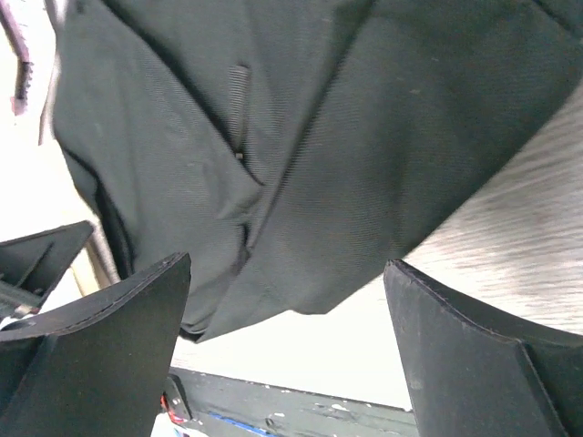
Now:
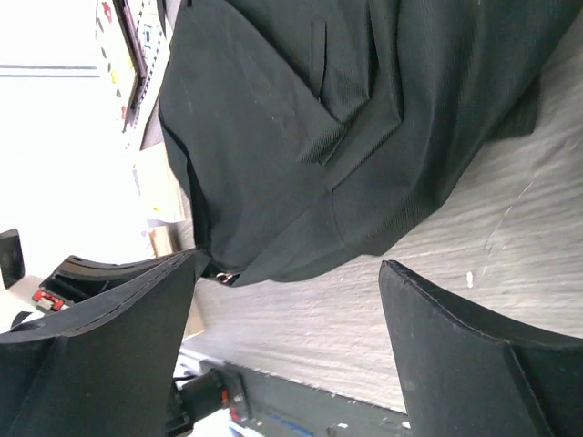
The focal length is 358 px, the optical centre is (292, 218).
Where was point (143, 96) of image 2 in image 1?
[29, 85]
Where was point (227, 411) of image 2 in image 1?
[167, 414]
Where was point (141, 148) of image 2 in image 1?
[39, 144]
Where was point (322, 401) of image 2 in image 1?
[258, 393]
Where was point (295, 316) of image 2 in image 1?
hidden
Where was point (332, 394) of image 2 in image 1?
[267, 385]
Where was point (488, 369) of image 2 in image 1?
on the gripper
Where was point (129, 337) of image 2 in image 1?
on the gripper
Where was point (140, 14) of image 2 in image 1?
out of view
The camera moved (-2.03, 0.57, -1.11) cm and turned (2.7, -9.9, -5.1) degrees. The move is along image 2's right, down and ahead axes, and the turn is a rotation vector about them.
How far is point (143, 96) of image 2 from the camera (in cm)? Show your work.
Same point in image 1: (29, 85)
Lens distortion: small
Corrected for the turn = (29, 85) rotated by (-2.7, 9.9, 5.1) degrees = (128, 98)
Parallax in x = 128 - 143 = -15 px
Pixels from centre = 128 - 292 = -164 px
Depth = (focal length × move right - pixels from centre × move ahead) / parallax = (358 × (-2.03) - (-164) × (-1.11)) / (-15) = (-726.74 - 182.04) / (-15) = -908.78 / (-15) = 60.6 cm
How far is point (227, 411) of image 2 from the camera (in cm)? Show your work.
Same point in image 1: (167, 414)
Lens distortion: small
Corrected for the turn = (167, 414) rotated by (-2.7, 9.9, 5.1) degrees = (214, 417)
Parallax in x = 214 - 227 = -13 px
Pixels from centre = 214 - 292 = -78 px
Depth = (focal length × move right - pixels from centre × move ahead) / parallax = (358 × (-2.03) - (-78) × (-1.11)) / (-13) = (-726.74 - 86.58) / (-13) = -813.32 / (-13) = 62.6 cm
